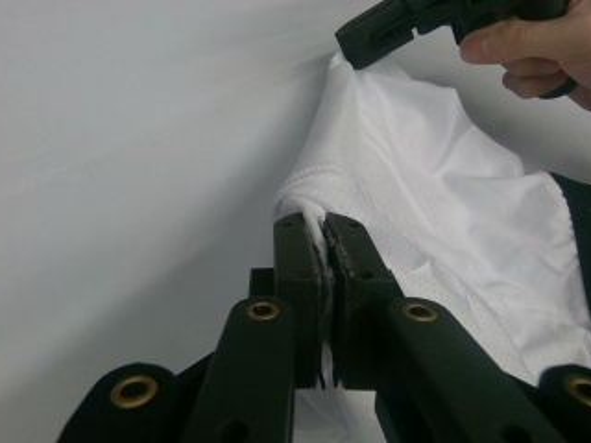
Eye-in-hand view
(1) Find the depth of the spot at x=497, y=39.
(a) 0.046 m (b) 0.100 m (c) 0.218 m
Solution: c
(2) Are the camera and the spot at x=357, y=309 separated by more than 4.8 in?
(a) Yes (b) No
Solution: b
